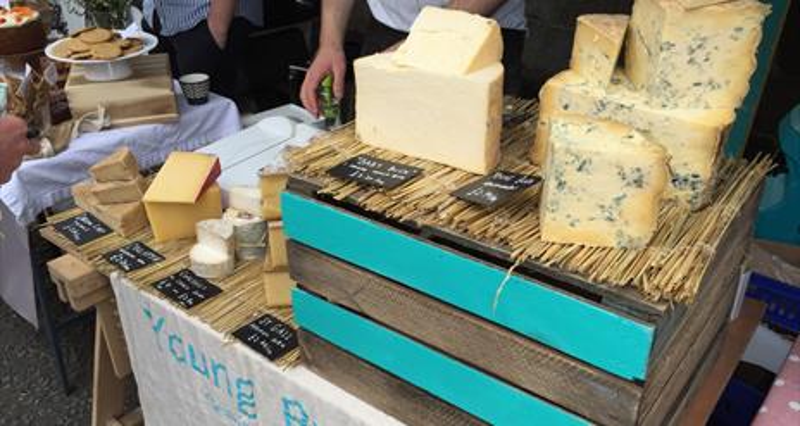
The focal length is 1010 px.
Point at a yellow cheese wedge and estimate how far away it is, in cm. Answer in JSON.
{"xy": [450, 42], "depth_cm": 120.8}
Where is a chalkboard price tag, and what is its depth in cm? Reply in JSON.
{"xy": [375, 171], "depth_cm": 121.4}
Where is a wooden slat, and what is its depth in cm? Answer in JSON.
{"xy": [476, 287], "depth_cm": 111.6}
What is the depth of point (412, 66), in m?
1.215
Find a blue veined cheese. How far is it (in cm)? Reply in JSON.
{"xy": [649, 119], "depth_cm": 114.2}
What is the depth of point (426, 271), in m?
1.154
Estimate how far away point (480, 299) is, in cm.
112.0
